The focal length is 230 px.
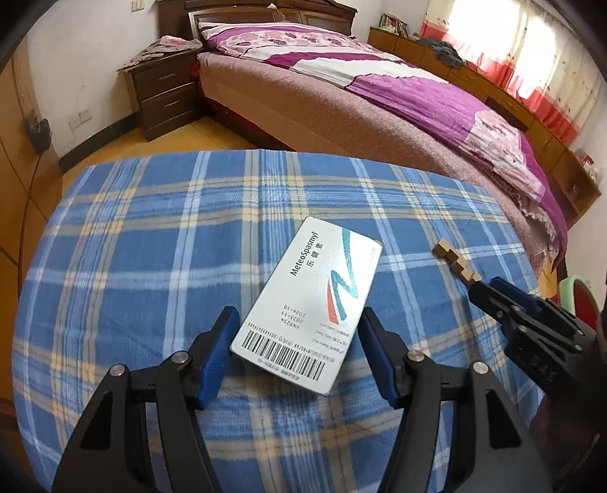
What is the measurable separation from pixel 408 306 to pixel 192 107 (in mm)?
1578

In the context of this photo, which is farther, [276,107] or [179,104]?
[179,104]

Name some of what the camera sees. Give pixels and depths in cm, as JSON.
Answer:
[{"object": "medicine box", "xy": [309, 300], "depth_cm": 10.8}, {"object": "plaid worktop", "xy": [152, 235], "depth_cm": 14.6}]

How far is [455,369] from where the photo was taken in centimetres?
6.7

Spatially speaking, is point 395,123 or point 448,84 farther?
point 448,84

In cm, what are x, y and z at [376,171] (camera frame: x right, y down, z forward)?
(7.9, -8.2, 22.2)

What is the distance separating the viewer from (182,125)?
1.203m

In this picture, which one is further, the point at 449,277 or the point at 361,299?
the point at 449,277

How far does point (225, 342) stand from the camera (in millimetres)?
95

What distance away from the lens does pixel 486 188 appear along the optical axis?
466mm

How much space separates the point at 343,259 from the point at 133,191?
0.615 ft

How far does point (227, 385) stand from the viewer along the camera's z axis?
105mm

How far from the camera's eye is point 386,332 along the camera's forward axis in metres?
0.093

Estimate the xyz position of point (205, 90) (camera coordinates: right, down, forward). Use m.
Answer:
(-0.558, -0.940, 1.044)

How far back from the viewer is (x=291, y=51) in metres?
0.860

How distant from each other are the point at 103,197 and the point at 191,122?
143.5 cm

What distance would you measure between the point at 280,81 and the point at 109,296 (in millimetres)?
909

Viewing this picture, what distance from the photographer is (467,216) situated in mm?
213
